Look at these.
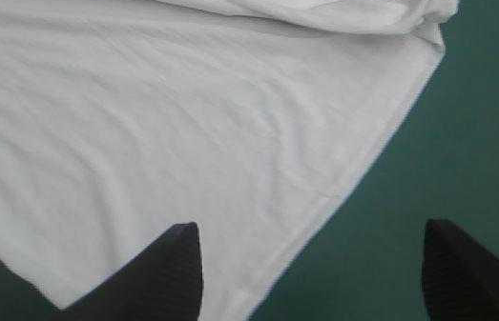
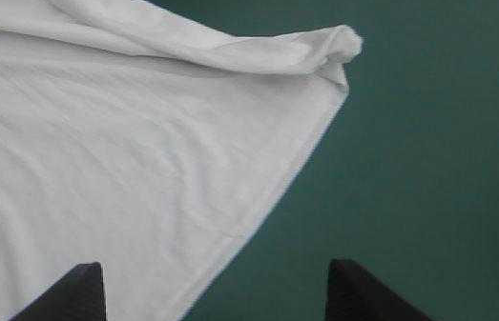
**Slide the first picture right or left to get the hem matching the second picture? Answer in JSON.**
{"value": "left"}

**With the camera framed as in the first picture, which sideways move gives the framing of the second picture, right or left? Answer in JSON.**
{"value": "right"}

